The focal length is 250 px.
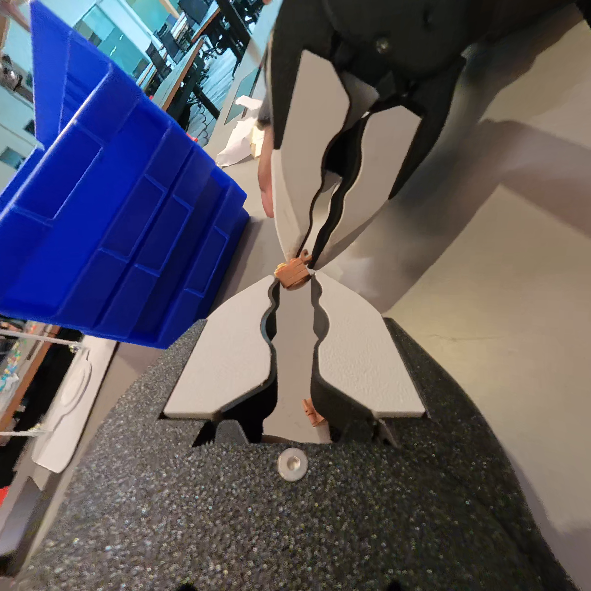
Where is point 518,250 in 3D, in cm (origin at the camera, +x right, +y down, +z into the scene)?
(13.1, -2.6, 14.6)

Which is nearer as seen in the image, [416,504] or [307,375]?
[416,504]

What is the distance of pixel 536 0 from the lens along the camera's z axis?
17.8cm

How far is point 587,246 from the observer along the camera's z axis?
0.129 meters

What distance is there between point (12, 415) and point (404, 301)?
173.1cm

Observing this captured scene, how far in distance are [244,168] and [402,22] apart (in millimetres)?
344

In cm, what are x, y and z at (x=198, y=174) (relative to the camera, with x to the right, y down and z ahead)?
(-10.0, -12.5, 25.5)

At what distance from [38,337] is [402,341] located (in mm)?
584

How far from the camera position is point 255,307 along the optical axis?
0.329 feet

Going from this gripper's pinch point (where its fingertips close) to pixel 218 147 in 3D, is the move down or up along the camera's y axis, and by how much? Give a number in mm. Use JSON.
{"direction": "up", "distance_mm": 435}

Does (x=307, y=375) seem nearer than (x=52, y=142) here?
Yes

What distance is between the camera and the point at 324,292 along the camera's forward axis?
0.109 meters

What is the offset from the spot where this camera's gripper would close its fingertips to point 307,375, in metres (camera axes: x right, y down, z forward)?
(0.010, 0.072, 0.048)

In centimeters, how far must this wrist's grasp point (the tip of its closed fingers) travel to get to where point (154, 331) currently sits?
17.9

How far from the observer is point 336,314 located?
0.097 metres

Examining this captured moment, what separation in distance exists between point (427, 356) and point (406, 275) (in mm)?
112

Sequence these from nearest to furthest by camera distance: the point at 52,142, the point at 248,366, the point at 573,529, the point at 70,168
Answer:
the point at 248,366
the point at 573,529
the point at 70,168
the point at 52,142

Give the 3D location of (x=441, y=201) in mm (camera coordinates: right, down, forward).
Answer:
(110, -70, 186)

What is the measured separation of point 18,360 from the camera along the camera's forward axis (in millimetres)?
1363

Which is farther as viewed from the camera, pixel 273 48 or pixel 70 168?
pixel 70 168

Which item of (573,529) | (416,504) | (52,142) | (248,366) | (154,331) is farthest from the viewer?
(52,142)

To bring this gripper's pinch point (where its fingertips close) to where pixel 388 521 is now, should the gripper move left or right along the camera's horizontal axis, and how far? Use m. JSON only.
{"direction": "right", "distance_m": 0.017}

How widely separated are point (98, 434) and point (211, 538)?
3.8cm

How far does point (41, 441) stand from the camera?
0.413m

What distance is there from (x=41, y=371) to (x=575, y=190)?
1.987m

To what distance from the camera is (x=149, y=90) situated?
14.069 ft

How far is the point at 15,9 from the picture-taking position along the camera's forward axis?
4813 mm
